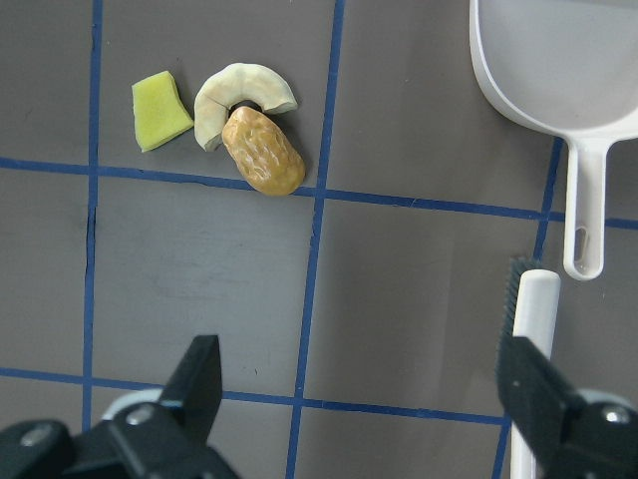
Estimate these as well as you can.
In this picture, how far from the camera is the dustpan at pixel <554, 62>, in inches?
18.4in

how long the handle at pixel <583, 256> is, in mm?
127mm

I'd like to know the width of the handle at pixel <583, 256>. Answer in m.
0.031m

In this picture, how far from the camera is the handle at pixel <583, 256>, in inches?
16.2in

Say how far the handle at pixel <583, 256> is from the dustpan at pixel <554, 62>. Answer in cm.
20.4cm

